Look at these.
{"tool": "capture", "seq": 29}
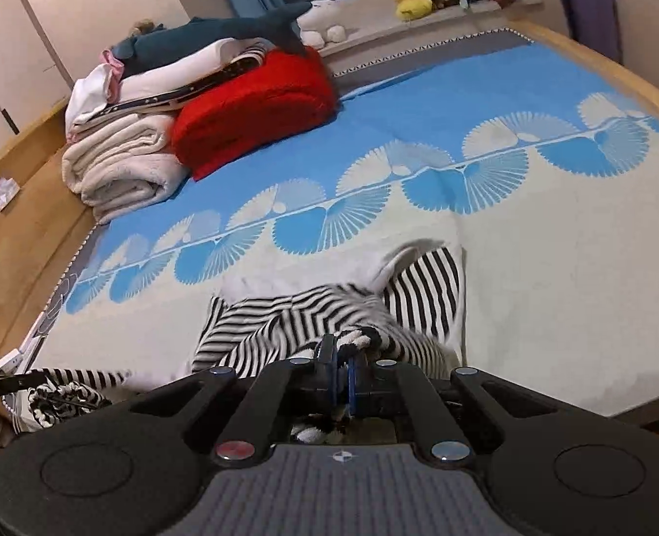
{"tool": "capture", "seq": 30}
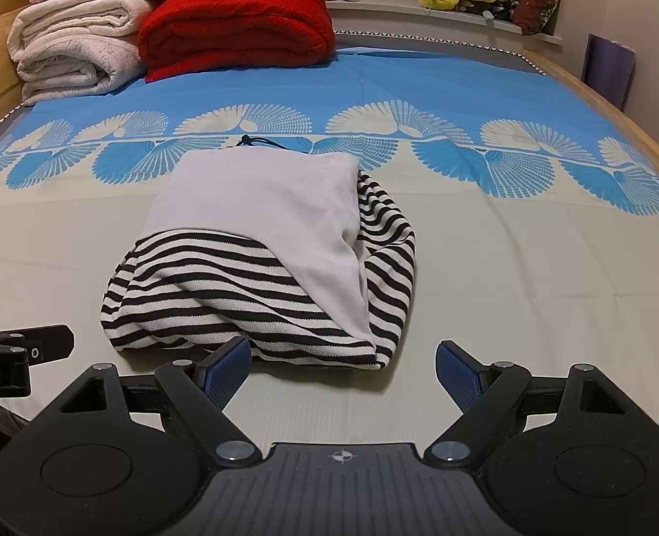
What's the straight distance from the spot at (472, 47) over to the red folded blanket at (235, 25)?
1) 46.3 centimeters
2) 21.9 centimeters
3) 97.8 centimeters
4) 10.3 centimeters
3) 97.8 centimeters
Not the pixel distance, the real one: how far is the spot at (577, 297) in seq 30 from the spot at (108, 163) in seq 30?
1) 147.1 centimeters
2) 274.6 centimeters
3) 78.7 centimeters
3) 78.7 centimeters
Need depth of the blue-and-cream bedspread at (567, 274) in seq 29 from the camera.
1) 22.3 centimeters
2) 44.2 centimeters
2) 44.2 centimeters
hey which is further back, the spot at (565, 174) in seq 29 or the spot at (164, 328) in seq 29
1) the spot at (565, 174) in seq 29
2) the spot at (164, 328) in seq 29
2) the spot at (164, 328) in seq 29
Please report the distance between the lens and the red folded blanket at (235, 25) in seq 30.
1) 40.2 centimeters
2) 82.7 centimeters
2) 82.7 centimeters
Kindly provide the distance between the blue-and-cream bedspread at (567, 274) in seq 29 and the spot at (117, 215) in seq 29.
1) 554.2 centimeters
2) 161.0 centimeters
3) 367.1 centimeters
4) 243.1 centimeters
2) 161.0 centimeters
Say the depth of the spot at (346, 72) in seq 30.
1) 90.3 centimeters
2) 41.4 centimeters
1) 90.3 centimeters
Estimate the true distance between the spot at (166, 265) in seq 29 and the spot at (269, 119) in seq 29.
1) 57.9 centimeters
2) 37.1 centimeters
1) 57.9 centimeters
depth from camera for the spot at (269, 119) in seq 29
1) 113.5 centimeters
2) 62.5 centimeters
1) 113.5 centimeters
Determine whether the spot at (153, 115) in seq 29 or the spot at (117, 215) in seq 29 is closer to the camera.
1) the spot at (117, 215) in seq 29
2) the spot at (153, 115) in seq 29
2) the spot at (153, 115) in seq 29
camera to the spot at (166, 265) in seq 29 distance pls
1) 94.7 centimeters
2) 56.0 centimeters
1) 94.7 centimeters
